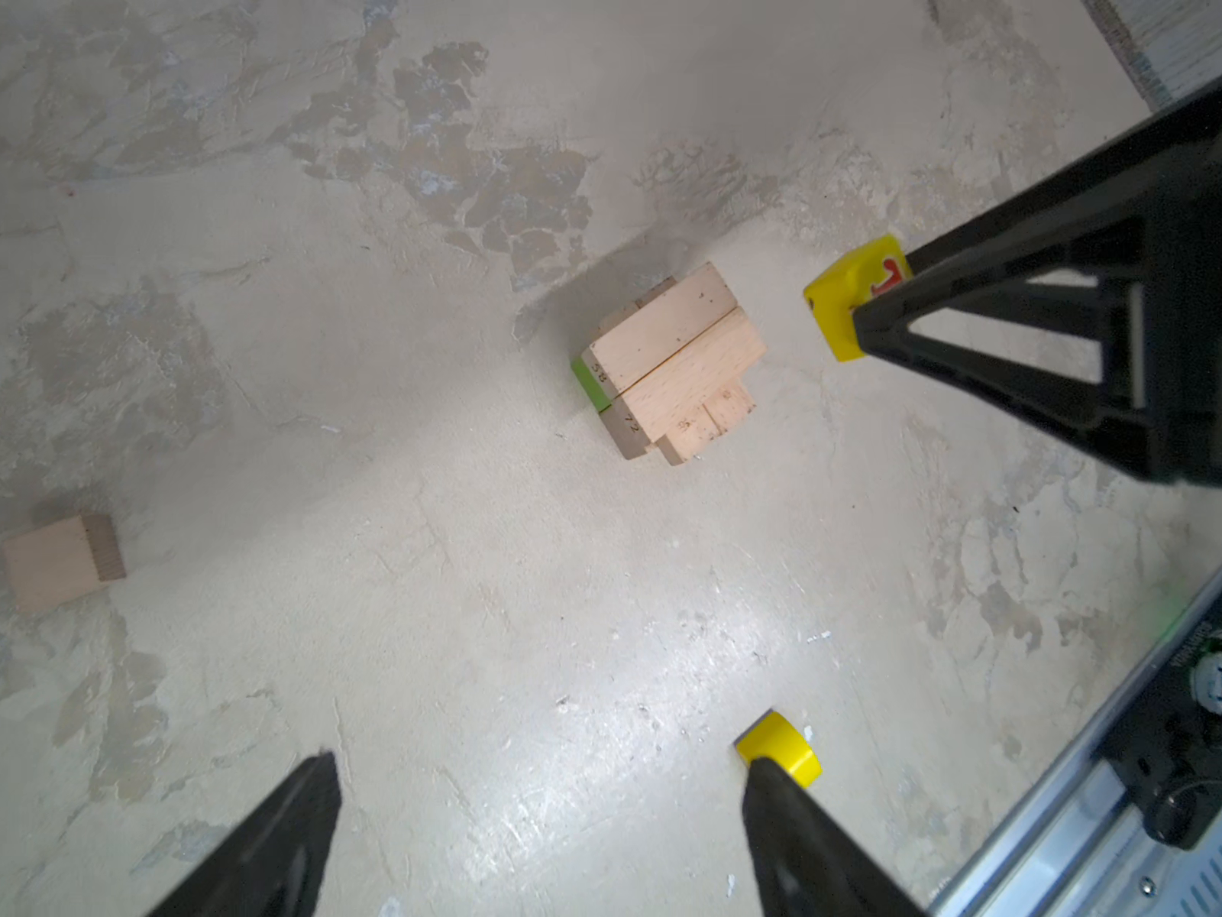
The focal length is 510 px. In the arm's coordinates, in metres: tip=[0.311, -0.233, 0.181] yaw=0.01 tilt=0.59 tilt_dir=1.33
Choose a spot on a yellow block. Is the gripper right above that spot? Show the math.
Yellow block: pixel (868, 269)
Where the gripper would land: (482, 588)
Error right in the picture ≈ 0.122 m
Error up in the picture ≈ 0.113 m
Picture right, in the arm's axes = (cos(yaw), sin(yaw)) = (cos(0.01), sin(0.01)) = (1.000, 0.010)
Picture up, in the arm's axes = (-sin(yaw), cos(yaw)) = (-0.010, 1.000)
Move = error right · picture right + error up · picture up = 0.122 · (1.000, 0.010) + 0.113 · (-0.010, 1.000) = (0.121, 0.114) m
New position = tip + move = (0.311, -0.233) + (0.121, 0.114) = (0.432, -0.119) m
Distance to move = √(0.121² + 0.114²) = 0.166 m
Lined up (within 0.02 m)? 0.166 ≥ 0.02, so no
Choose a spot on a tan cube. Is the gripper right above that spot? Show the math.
Tan cube: pixel (63, 558)
Where the gripper would land: (482, 588)
Error right in the picture ≈ -0.174 m
Error up in the picture ≈ 0.020 m
Picture right, in the arm's axes = (cos(yaw), sin(yaw)) = (cos(0.01), sin(0.01)) = (1.000, 0.010)
Picture up, in the arm's axes = (-sin(yaw), cos(yaw)) = (-0.010, 1.000)
Move = error right · picture right + error up · picture up = -0.174 · (1.000, 0.010) + 0.020 · (-0.010, 1.000) = (-0.174, 0.018) m
New position = tip + move = (0.311, -0.233) + (-0.174, 0.018) = (0.137, -0.215) m
Distance to move = √((-0.174)² + 0.018²) = 0.175 m
Lined up (within 0.02 m)? 0.175 ≥ 0.02, so no
